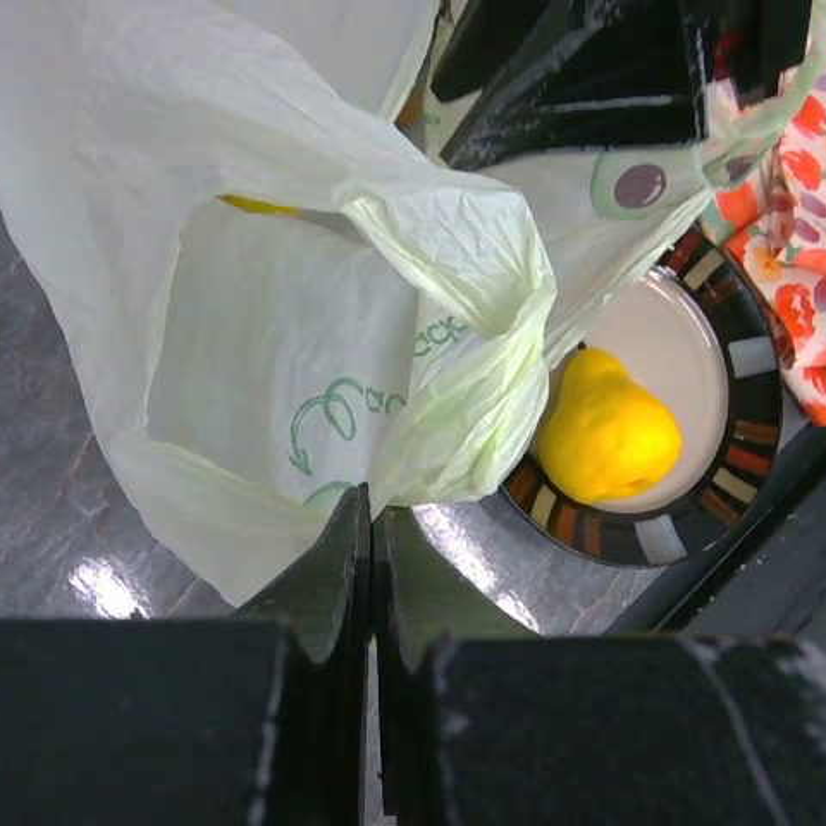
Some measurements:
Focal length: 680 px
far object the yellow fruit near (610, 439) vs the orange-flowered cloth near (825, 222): orange-flowered cloth
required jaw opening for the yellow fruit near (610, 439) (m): 0.068
